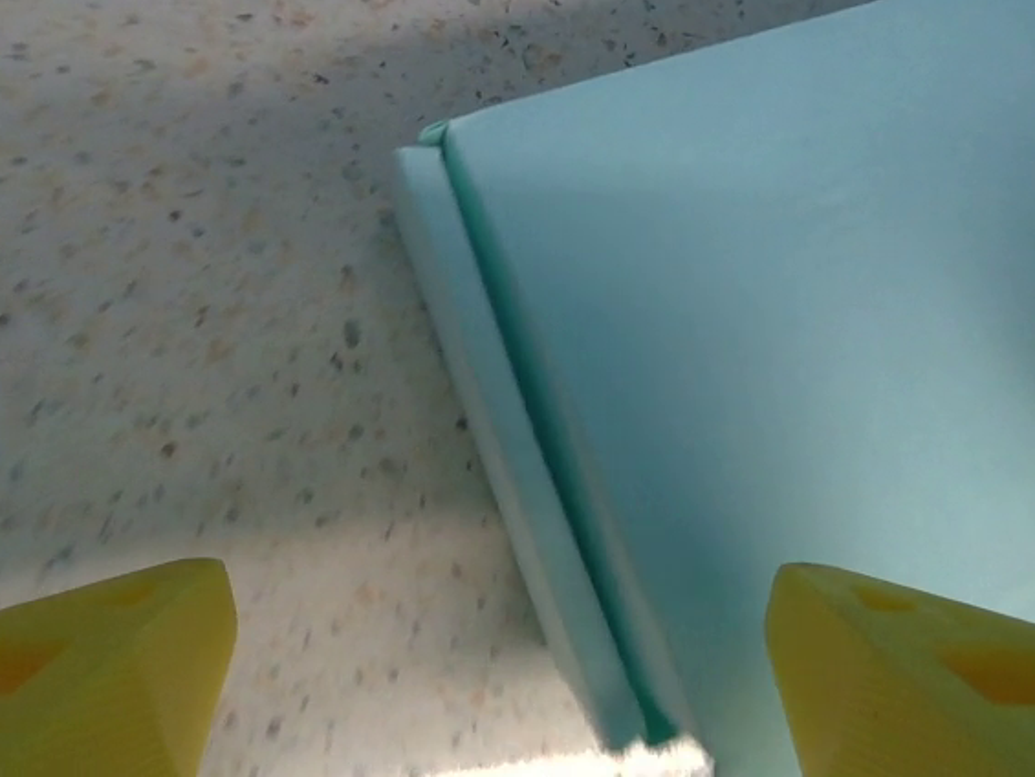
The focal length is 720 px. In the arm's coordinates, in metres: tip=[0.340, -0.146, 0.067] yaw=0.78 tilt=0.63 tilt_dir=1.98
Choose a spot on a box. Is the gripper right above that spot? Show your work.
Box: pixel (783, 358)
Spot straight below the gripper: (432, 532)
Error right in the picture ≈ 0.049 m
Error up in the picture ≈ 0.033 m
Picture right, in the arm's axes = (cos(yaw), sin(yaw)) = (cos(0.78), sin(0.78)) = (0.711, 0.703)
Picture up, in the arm's axes = (-sin(yaw), cos(yaw)) = (-0.703, 0.711)
Move = error right · picture right + error up · picture up = 0.049 · (0.711, 0.703) + 0.033 · (-0.703, 0.711) = (0.012, 0.058) m
Target = tip + move = (0.340, -0.146) + (0.012, 0.058) = (0.352, -0.088) m
Distance to move = √(0.012² + 0.058²) = 0.059 m
Lined up (within 0.02 m)? 0.059 ≥ 0.02, so no
